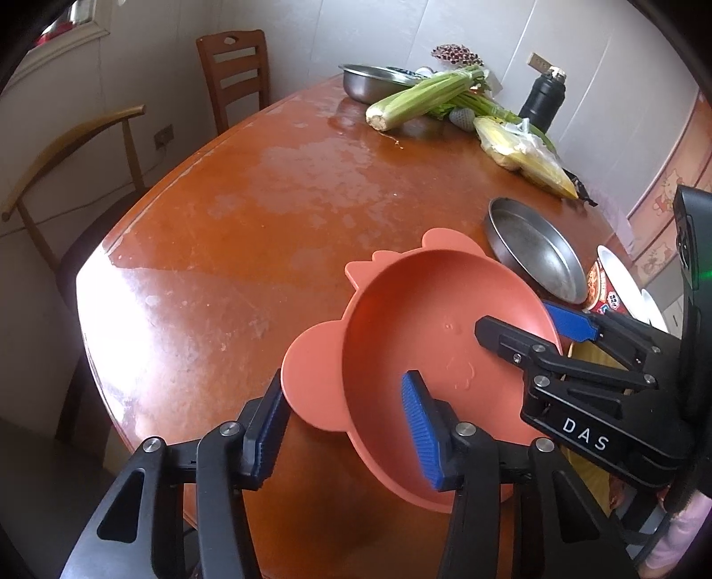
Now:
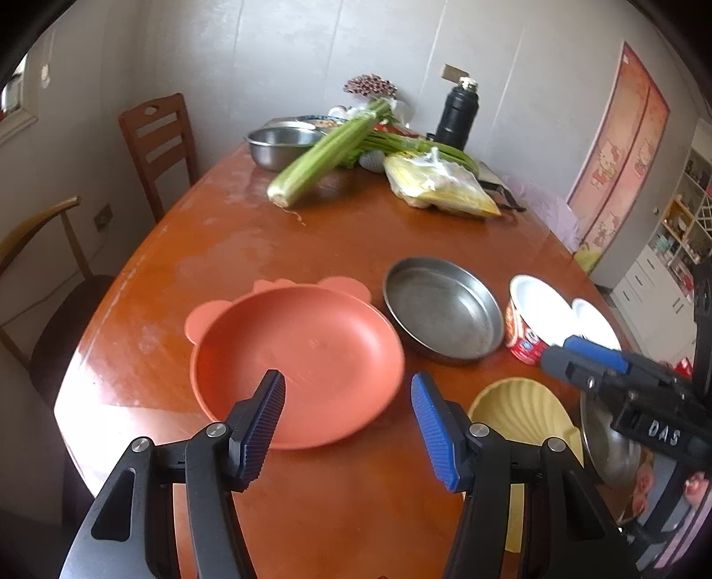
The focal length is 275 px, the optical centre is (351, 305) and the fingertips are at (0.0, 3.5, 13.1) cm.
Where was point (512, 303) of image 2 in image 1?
[597, 266]
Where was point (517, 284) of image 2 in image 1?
[602, 250]
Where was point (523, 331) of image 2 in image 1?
[606, 294]
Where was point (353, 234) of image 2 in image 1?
[448, 168]
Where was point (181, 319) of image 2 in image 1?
[265, 193]
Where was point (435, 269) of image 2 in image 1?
[526, 220]
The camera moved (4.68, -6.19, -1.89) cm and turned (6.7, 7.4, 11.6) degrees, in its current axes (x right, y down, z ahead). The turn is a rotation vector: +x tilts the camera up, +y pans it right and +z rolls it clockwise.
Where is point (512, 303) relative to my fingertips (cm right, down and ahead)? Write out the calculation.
In image 1: (597, 266)
Lens distortion: too large to triangulate
Depth ≈ 25.4 cm
Right of the camera ≈ 16.9 cm
Down from the camera ≈ -0.1 cm
From the fingertips = (right, down, depth) − fingertips = (16.9, -0.1, 25.4) − (0.0, 3.5, 13.1) = (16.9, -3.6, 12.3) cm
Between the fingers? no
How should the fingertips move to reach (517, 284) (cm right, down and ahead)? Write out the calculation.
In image 1: (602, 250)
Lens distortion: too large to triangulate
Depth ≈ 25.9 cm
Right of the camera ≈ 18.0 cm
Down from the camera ≈ -2.2 cm
From the fingertips = (right, down, depth) − fingertips = (18.0, -2.2, 25.9) − (0.0, 3.5, 13.1) = (18.0, -5.7, 12.8) cm
Between the fingers? no
